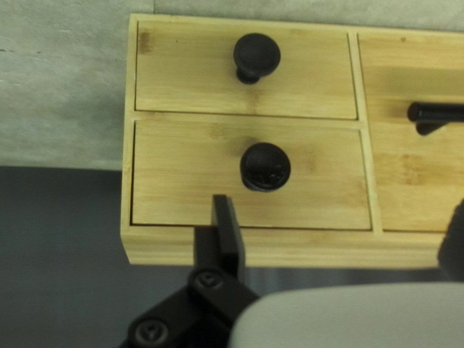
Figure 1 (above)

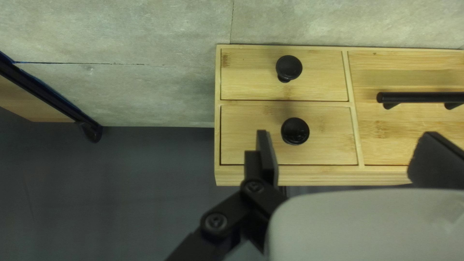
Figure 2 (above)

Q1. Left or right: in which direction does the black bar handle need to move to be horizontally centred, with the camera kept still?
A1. Left

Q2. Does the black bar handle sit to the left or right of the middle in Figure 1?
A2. Right

